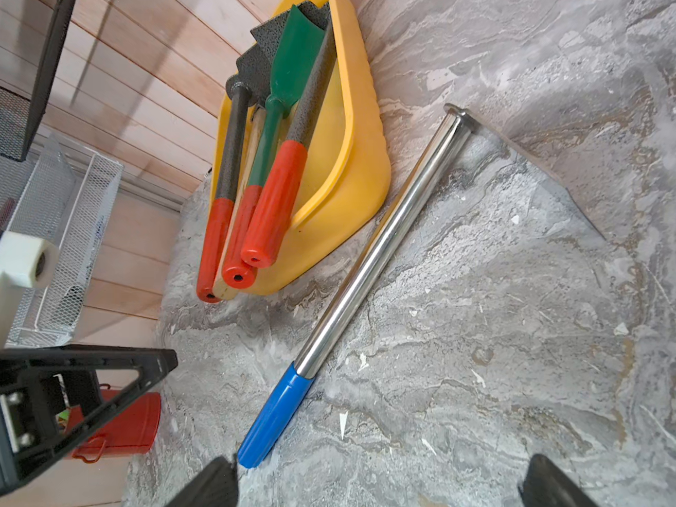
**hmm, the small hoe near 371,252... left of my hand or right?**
Left, I think.

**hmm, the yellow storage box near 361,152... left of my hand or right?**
Left, I think.

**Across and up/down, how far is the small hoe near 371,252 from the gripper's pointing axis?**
The alignment correction needed for the small hoe near 371,252 in the tool frame is 0.4 inches left and 0.9 inches down.

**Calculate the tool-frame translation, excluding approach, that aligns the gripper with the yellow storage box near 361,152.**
It's 0.7 inches left and 1.9 inches up in the gripper's frame.

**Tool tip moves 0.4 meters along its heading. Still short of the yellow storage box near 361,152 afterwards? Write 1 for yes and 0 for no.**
0

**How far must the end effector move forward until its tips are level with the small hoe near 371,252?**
8.1 inches from the fingertips.

